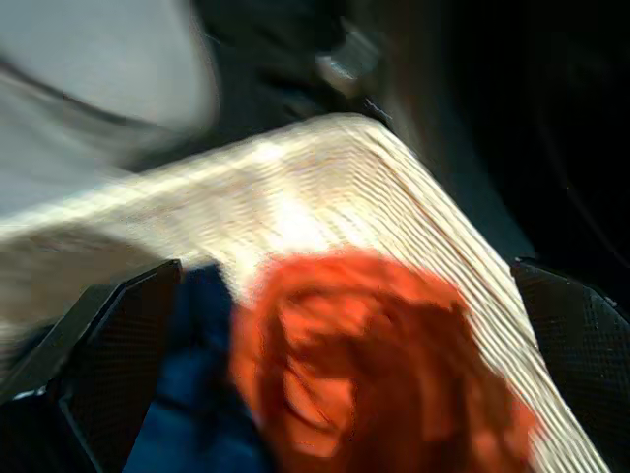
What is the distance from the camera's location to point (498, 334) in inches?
7.42

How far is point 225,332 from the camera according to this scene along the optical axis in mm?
224

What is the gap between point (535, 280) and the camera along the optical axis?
92 mm

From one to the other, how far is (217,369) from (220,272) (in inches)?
2.22

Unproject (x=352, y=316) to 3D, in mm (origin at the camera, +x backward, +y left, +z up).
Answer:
(-204, -21, -43)

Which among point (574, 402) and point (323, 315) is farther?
point (323, 315)

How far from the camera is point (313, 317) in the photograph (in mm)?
207

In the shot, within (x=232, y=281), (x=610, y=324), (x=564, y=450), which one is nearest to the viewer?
(x=610, y=324)

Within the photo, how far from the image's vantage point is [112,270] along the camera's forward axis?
211 mm

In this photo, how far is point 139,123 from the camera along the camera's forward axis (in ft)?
0.72

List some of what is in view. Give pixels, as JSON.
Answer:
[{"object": "red cloth", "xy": [365, 374]}]

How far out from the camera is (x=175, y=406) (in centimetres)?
20.4

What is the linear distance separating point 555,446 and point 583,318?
0.13m

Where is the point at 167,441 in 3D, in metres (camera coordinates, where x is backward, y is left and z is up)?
(-0.198, 0.075, -0.107)

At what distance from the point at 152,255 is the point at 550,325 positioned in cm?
19.5

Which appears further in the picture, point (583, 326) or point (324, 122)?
point (324, 122)

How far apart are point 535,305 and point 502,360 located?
0.11 metres

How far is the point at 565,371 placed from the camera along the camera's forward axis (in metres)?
0.08
